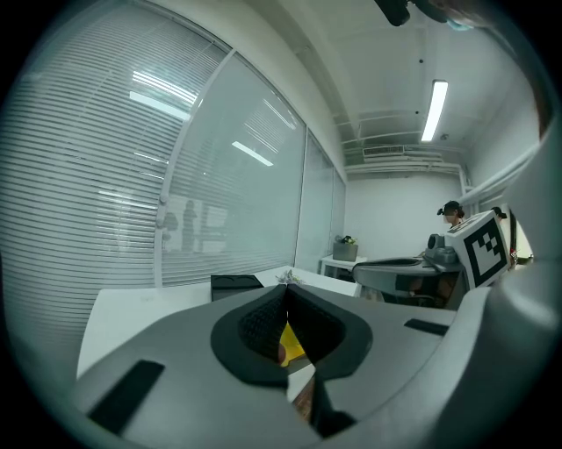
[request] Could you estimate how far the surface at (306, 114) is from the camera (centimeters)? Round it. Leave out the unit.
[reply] 131
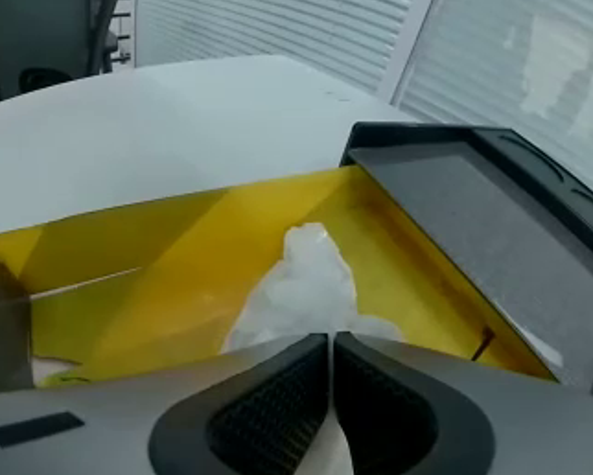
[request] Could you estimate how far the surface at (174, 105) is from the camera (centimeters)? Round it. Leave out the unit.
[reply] 29
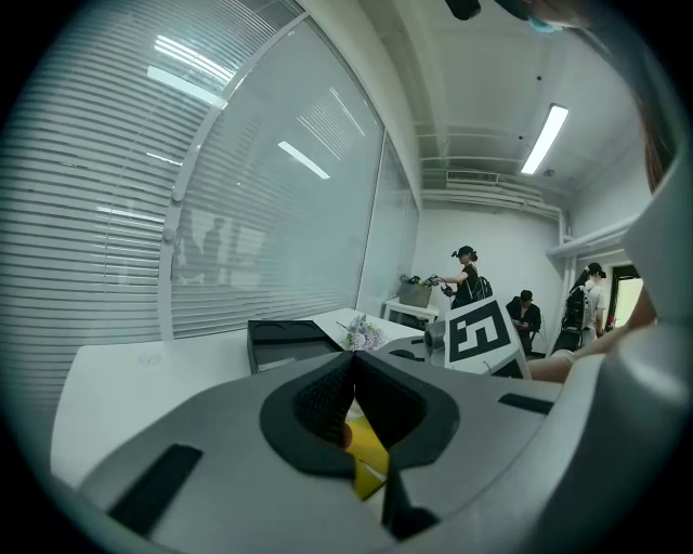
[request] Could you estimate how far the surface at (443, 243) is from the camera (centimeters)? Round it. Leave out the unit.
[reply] 285
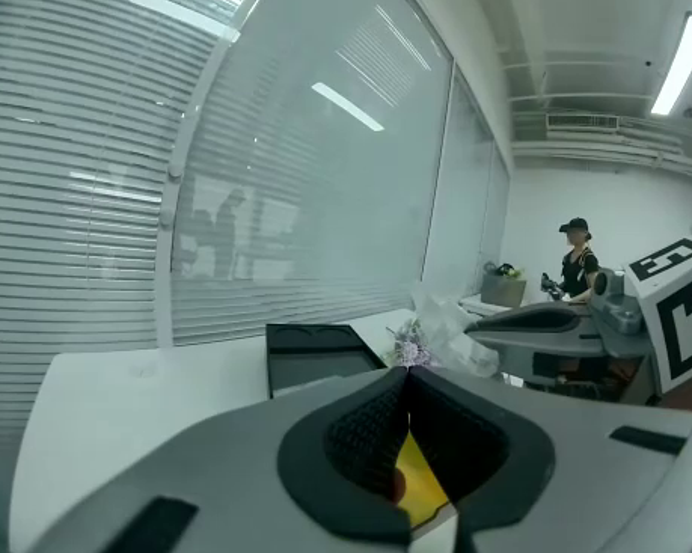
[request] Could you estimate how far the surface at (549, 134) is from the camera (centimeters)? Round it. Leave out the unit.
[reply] 174
